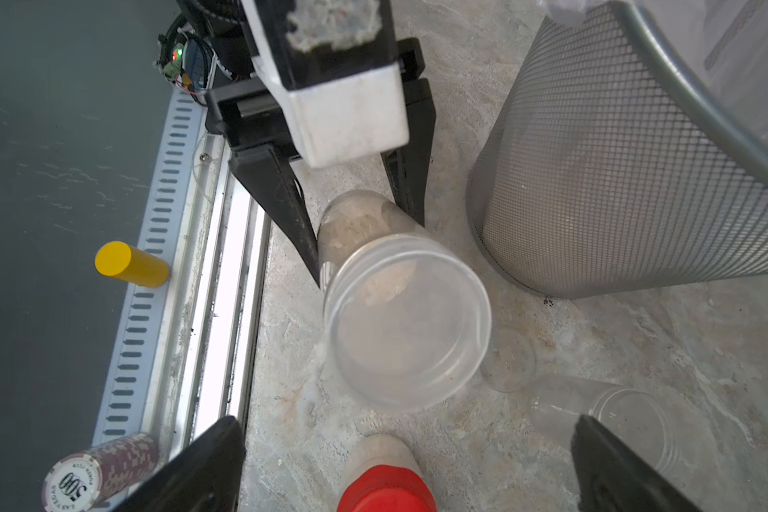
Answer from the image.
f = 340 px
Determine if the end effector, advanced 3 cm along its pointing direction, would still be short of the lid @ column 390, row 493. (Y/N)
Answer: Y
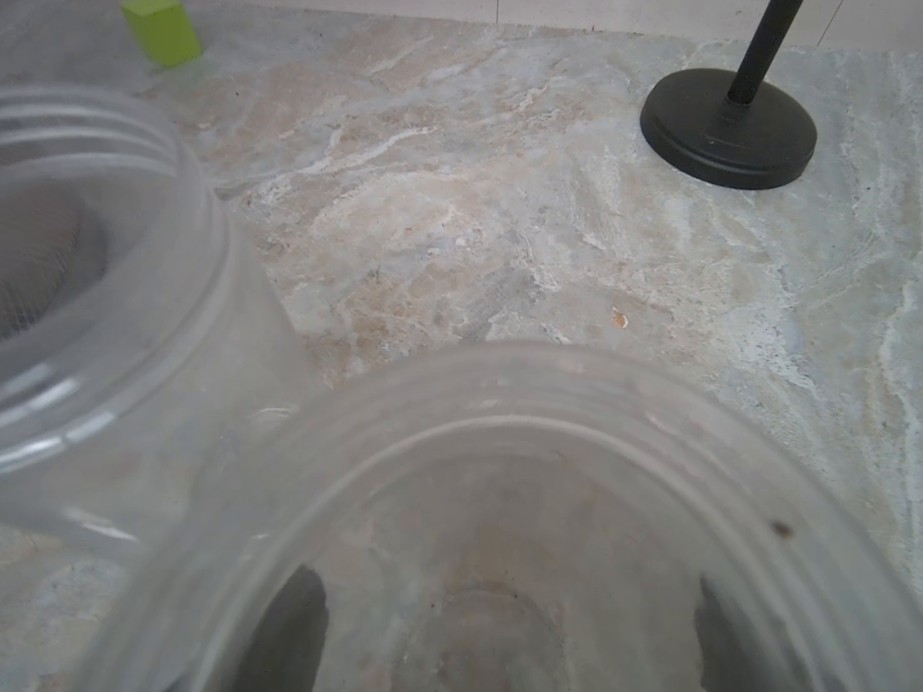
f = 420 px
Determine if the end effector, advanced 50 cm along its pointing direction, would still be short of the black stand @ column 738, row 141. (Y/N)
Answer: N
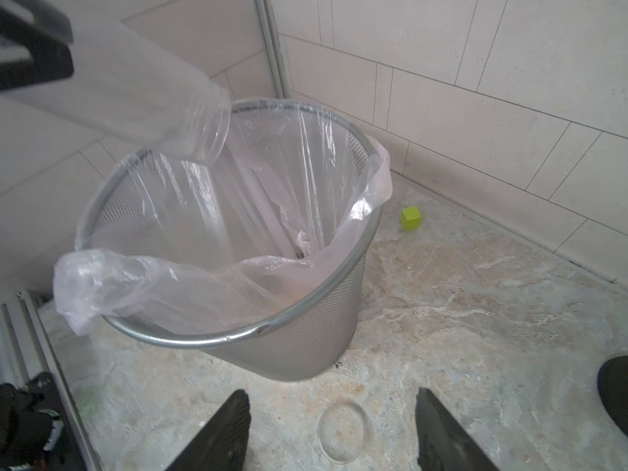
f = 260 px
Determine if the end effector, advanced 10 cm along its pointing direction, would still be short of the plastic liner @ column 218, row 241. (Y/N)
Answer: Y
